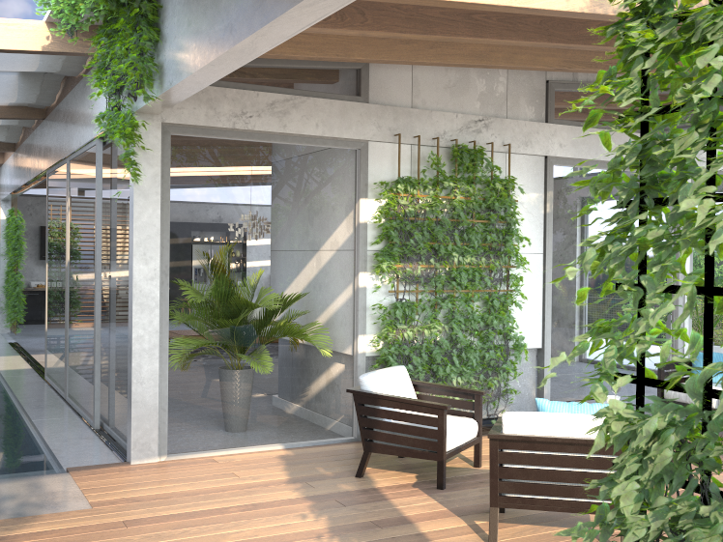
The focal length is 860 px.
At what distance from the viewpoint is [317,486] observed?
6.06 meters

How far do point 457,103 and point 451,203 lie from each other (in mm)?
991

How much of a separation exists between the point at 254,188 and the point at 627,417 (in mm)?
5352

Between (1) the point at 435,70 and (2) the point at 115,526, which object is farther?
(1) the point at 435,70

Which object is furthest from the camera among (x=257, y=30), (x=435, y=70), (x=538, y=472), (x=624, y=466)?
(x=435, y=70)

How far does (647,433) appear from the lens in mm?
1898

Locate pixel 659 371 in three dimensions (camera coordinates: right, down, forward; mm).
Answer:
(2995, 1010, 8536)

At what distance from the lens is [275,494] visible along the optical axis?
585cm

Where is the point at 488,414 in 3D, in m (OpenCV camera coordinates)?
(1.19, 1.35, 8.03)

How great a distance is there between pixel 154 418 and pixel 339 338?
1.71 m

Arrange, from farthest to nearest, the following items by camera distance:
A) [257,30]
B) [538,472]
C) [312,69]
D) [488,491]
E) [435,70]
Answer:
[435,70] → [312,69] → [488,491] → [538,472] → [257,30]

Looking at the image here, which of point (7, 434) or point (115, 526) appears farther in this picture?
point (7, 434)

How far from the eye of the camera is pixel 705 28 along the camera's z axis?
1.80 m

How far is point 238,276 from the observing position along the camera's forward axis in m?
7.07

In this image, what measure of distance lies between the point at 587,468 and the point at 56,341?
7.56 m

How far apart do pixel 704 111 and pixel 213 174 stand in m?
5.53

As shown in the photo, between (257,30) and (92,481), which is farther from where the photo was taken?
(92,481)

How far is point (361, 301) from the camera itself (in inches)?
297

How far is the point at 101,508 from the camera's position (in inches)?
216

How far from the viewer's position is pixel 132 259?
664cm

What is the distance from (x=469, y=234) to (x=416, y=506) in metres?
3.00

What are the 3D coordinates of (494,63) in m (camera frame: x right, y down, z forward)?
(1.17, -1.83, 7.52)

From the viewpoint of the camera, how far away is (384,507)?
5549mm
